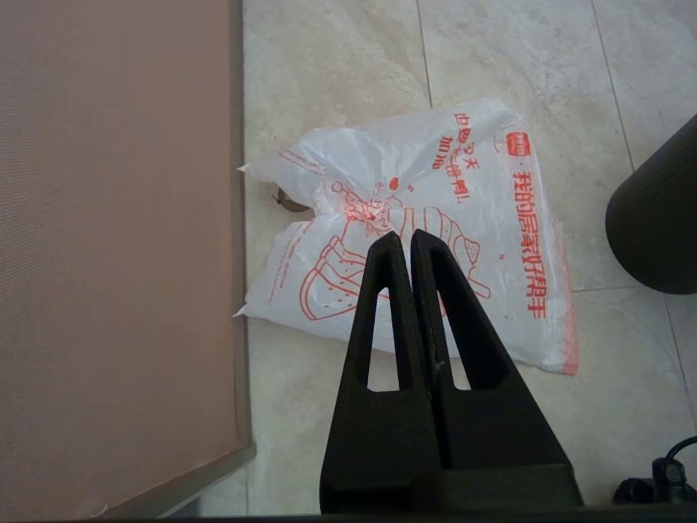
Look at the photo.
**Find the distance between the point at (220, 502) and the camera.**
62.2 centimeters

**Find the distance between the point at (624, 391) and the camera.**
64.6 centimeters

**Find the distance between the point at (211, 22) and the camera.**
67.3 centimeters

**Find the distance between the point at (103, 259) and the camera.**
37.5 centimeters

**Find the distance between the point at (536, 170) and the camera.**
70.0 centimeters

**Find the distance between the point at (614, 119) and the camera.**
79.6 centimeters

